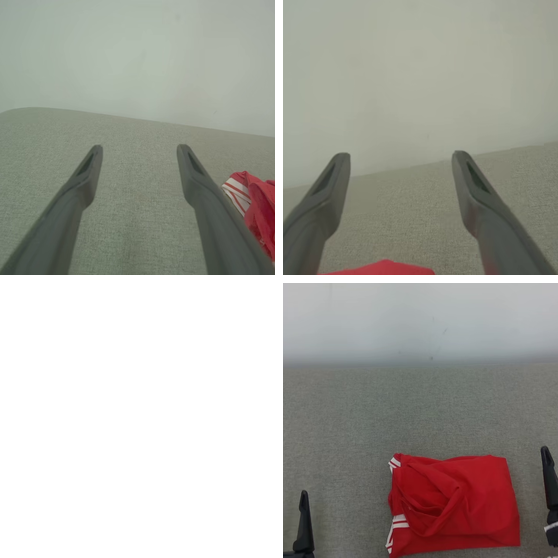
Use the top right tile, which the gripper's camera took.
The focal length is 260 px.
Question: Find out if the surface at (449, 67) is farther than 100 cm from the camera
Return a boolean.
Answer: False

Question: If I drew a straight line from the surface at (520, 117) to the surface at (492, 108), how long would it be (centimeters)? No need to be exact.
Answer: 6 cm.

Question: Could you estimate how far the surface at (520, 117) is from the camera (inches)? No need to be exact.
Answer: 22 in.

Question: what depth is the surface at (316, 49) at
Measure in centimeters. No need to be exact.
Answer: 58 cm.

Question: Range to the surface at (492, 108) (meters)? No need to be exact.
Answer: 0.57 m.

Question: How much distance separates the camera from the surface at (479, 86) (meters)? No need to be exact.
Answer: 0.55 m.

